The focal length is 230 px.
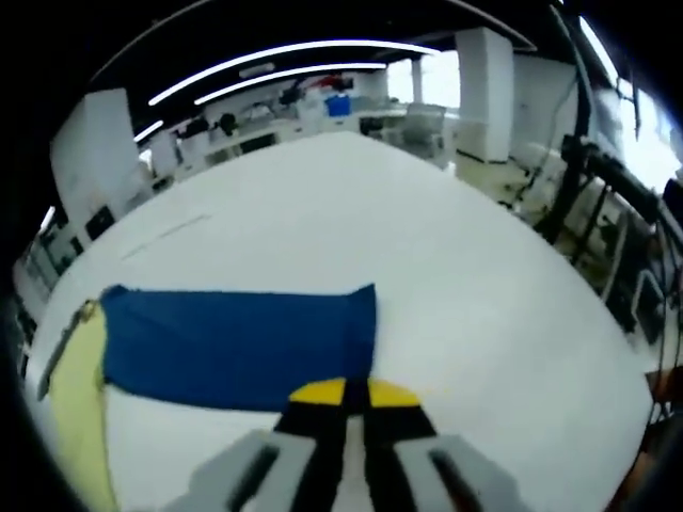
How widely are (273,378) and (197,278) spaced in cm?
16.1

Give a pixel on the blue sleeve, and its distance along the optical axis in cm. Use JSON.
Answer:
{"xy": [235, 341], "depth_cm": 14.3}

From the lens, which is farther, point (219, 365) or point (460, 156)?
point (460, 156)

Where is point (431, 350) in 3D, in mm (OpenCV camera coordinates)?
(51, 49, 130)

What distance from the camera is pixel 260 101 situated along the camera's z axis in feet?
13.041

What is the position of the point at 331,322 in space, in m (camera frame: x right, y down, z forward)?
(-0.014, 0.034, 0.151)

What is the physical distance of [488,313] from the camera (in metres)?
0.142

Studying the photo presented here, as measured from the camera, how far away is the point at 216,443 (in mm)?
91

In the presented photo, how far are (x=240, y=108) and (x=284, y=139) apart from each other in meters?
3.846

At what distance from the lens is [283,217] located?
278 millimetres

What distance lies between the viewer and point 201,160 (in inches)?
66.71

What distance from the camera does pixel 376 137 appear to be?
2.398 meters

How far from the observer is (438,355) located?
126 millimetres

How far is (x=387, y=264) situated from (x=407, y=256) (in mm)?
20

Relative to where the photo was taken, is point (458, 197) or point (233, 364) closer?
point (233, 364)

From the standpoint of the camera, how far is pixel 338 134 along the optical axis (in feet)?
2.502

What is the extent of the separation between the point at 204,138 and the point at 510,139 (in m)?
4.774

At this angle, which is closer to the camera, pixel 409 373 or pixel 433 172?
pixel 409 373
